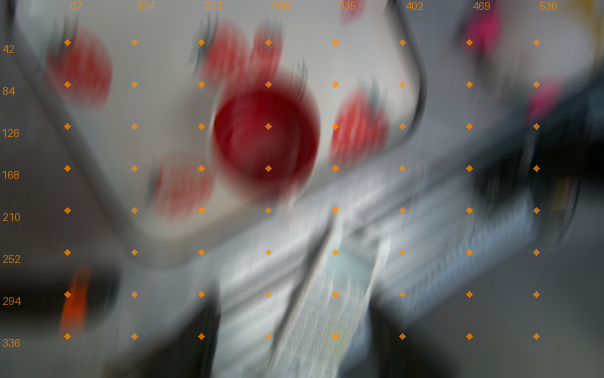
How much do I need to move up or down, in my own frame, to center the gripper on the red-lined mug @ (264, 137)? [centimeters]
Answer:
Target offset 3 centimeters up.
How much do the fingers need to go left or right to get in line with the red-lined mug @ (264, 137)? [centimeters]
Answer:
Best guess: 3 centimeters to the left.
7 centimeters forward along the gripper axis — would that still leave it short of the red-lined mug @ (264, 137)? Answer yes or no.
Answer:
Yes
